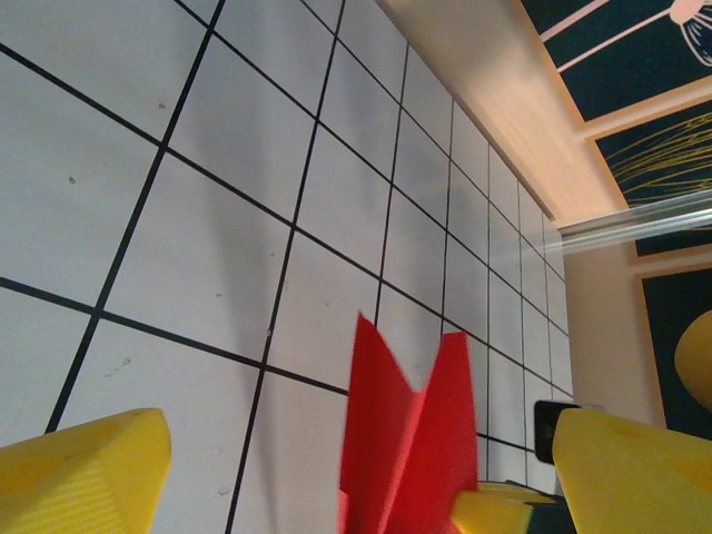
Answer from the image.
How far does the point at (698, 199) lie from the point of view of this shot in centimetres? Tell me briefly. -> 72.3 centimetres, roughly.
How far away does the point at (600, 407) sit from the point where this was shot in centimetres? Answer in a sentence. -> I'd say 66.7 centimetres.
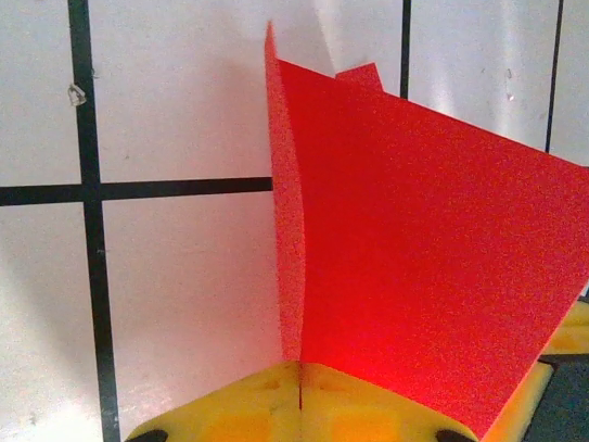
How far does the point at (306, 187) lie from the point of view of this shot in centimetres? Tell me briefly. -> 12.1 centimetres, roughly.
How far away does the point at (1, 330) sit from the point where this was shot in centimetres? Answer in a sentence. -> I'd say 8.9 centimetres.
